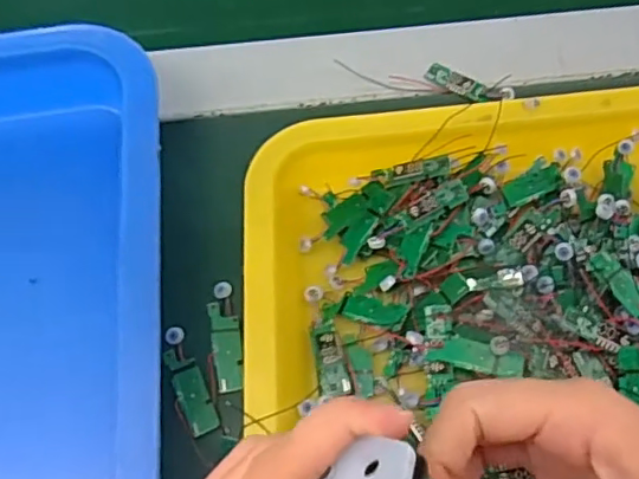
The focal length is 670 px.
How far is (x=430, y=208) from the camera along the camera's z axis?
31.7 centimetres

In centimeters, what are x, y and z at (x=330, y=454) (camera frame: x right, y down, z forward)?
(0.3, 5.3, 16.9)

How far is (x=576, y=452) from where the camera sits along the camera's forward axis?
0.616ft

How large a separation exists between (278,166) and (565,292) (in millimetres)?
149

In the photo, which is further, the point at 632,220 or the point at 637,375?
the point at 632,220

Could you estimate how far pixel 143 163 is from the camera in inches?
12.89

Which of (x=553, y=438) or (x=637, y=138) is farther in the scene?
(x=637, y=138)

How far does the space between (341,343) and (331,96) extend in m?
0.142

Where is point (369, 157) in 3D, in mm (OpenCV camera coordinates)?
(26, -42, 341)

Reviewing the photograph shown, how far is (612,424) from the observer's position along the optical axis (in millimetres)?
184

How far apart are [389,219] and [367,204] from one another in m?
0.016

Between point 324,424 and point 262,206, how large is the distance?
167 millimetres

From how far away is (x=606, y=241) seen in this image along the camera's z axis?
303mm

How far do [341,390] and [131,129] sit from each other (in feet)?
0.522

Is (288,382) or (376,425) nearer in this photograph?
(376,425)

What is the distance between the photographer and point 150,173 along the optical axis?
32.5 centimetres

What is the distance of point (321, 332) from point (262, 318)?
29 mm

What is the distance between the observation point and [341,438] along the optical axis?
170mm

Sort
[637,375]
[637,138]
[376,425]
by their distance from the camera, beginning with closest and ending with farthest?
[376,425], [637,375], [637,138]

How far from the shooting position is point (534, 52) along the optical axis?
36.6 centimetres

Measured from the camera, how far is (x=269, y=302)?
0.304m

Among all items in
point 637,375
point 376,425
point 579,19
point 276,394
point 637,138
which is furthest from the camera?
point 579,19

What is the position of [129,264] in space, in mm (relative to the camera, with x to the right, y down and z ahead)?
(-82, 10, 308)
